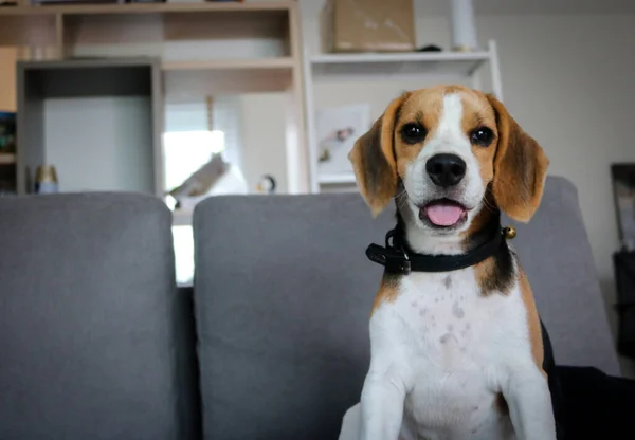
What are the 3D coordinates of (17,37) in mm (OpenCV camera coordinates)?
(-1201, -731, 2443)

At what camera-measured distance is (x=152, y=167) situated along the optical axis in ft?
8.16

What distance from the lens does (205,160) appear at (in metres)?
2.58

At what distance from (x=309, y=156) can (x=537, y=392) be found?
1645mm

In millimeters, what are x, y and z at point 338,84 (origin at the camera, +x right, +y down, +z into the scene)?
(116, -766, 3438)

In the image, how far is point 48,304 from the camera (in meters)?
1.00

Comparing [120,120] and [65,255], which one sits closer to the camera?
[65,255]

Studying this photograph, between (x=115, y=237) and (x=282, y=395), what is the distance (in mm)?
400

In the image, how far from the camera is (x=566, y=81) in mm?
3684

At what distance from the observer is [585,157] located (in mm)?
3619

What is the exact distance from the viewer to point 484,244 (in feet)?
2.48

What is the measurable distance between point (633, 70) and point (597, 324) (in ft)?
10.2

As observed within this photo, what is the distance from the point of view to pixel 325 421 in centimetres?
108

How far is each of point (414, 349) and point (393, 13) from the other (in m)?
1.83

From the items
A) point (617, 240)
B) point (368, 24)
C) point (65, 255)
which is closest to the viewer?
point (65, 255)

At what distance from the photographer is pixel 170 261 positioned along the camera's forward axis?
1.08 meters

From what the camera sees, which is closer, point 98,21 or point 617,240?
point 98,21

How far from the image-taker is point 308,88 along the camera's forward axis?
2.31m

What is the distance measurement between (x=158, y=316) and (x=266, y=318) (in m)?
0.19

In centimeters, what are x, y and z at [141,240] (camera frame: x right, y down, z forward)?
(-30, 4, 105)

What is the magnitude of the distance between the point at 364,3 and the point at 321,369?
62.8 inches

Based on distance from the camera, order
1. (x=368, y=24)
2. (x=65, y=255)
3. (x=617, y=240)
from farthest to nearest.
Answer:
(x=617, y=240), (x=368, y=24), (x=65, y=255)

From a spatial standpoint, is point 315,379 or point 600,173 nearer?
point 315,379
